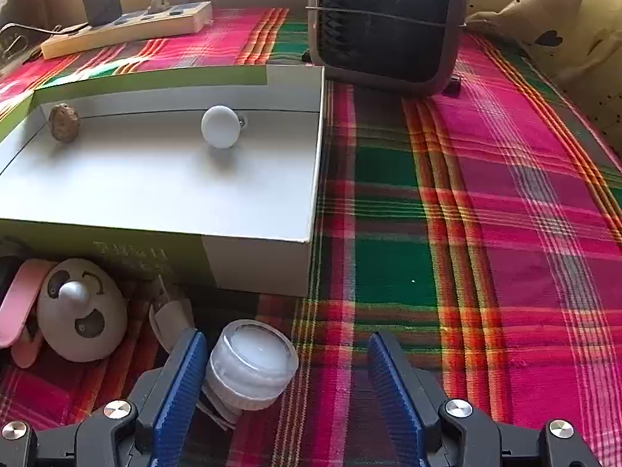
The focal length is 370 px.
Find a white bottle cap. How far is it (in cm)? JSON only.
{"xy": [255, 362], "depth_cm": 11.2}
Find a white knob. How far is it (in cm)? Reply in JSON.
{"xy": [221, 125], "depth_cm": 20.3}
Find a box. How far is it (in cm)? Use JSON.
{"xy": [138, 198], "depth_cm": 19.2}
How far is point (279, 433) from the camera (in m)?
0.12
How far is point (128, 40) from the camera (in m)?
0.39
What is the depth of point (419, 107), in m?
0.25
